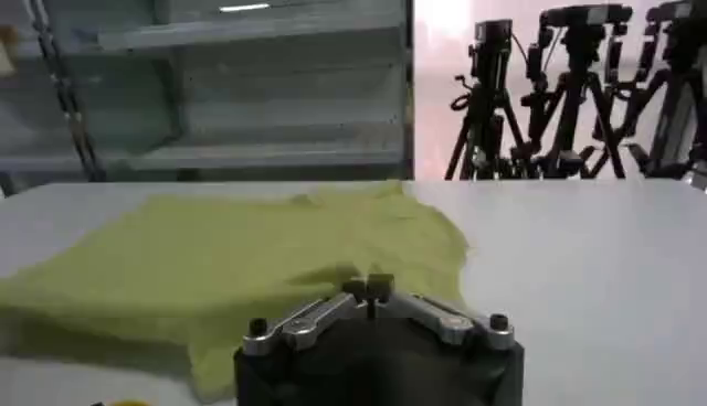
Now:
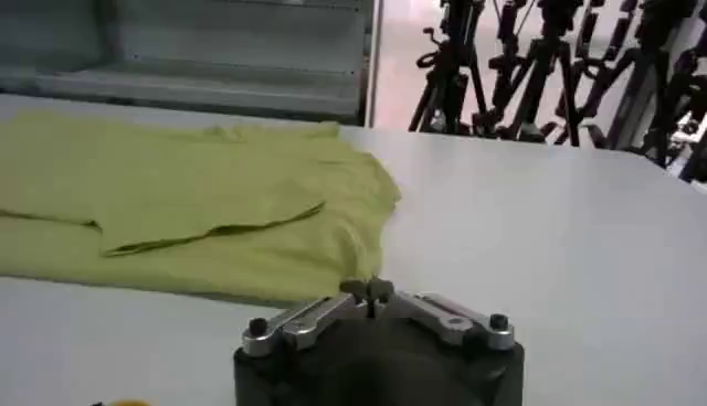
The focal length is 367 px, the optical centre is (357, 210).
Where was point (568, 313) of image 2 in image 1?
[629, 334]
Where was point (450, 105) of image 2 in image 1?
[488, 143]
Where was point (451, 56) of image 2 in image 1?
[485, 102]
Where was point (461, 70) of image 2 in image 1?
[496, 111]
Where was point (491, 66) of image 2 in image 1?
[523, 104]
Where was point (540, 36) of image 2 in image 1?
[568, 70]
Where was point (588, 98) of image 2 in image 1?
[624, 119]
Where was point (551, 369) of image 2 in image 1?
[621, 378]
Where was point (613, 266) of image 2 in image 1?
[664, 292]
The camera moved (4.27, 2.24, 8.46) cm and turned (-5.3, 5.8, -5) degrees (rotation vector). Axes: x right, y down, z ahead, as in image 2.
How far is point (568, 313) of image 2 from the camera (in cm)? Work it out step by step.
Match in image 1: (629, 334)
Lens distortion: small
Without the rotation = (629, 334) rotated by (5.3, -5.8, 5) degrees = (560, 310)
Shift in x = 560 - 568 = -8 px, too small to triangulate
Depth by eye ≈ 22.8 cm
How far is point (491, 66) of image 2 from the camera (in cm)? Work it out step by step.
Match in image 1: (523, 104)
Lens distortion: small
Without the rotation = (523, 104) rotated by (5.3, -5.8, 5) degrees = (494, 85)
Shift in y = 85 - 66 = 19 px
Pixels from centre = 85 - 210 = -125 px
Depth = (focal length * move down - pixels from centre * move ahead) / shift = (367 * 2.24 - (-125) * 8.46) / 19 = (822.08 - (-1057.5)) / 19 = 1879.58 / 19 = 98.9 cm
